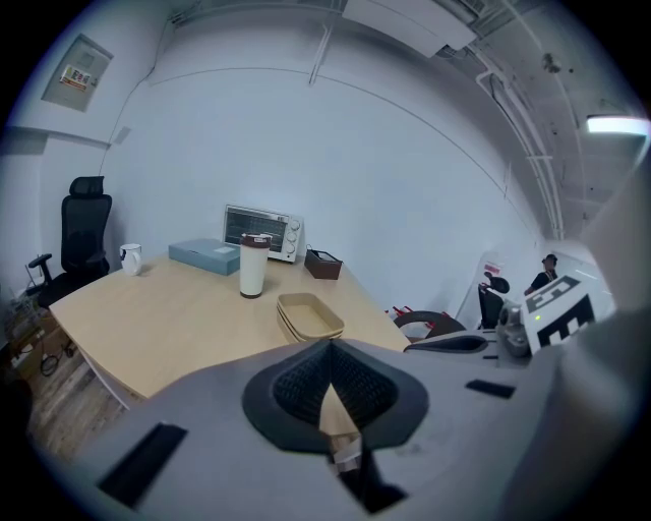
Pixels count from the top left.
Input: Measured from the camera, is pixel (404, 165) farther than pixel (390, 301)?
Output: no
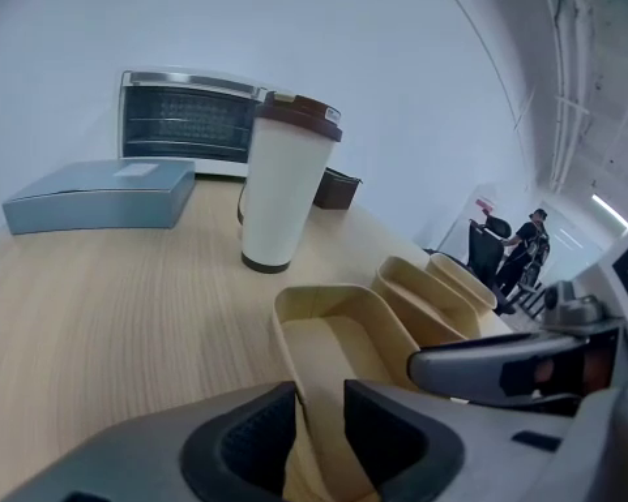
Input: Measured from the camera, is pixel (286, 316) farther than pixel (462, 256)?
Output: no
